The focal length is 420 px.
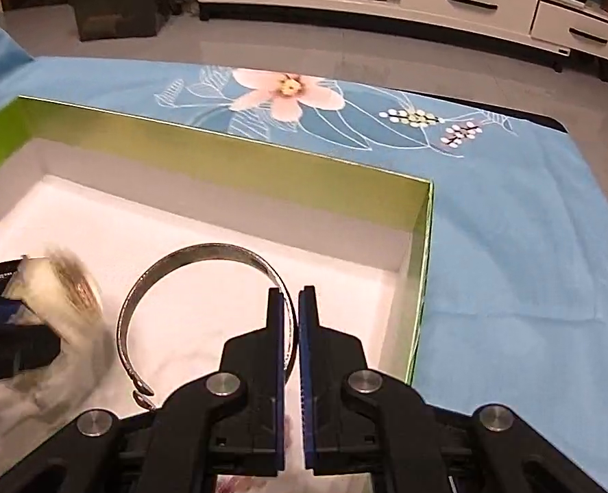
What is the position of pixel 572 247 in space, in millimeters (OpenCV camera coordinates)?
(202, 7, 272)

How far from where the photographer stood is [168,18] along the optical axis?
160.1 cm

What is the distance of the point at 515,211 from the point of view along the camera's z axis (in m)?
0.293

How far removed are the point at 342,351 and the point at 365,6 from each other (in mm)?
1711

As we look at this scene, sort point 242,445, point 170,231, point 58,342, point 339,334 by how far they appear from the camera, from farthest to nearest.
point 170,231
point 58,342
point 339,334
point 242,445

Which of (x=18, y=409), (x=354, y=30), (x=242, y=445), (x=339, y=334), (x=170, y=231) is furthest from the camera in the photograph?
(x=354, y=30)

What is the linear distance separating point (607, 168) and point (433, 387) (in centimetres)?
137.7

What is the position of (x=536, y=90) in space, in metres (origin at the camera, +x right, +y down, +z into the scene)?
(0.948, -0.599, 1.434)

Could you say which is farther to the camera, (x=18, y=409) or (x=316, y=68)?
(x=316, y=68)

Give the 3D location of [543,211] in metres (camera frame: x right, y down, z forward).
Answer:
(0.190, -0.022, 0.295)

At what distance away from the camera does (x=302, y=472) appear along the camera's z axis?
0.555 ft

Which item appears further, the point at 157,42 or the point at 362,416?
the point at 157,42

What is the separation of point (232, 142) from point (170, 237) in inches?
3.14

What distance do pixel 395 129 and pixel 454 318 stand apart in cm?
19.2

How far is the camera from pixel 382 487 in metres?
0.061

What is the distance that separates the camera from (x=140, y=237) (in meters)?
0.251

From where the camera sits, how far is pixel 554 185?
31.9 cm

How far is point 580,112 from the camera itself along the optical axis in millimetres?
1373

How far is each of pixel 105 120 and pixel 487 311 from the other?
0.254m

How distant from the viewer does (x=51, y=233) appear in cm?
24.6

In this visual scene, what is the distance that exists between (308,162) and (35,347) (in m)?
0.149

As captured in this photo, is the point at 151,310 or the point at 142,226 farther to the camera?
the point at 142,226

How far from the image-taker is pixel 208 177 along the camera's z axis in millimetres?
231
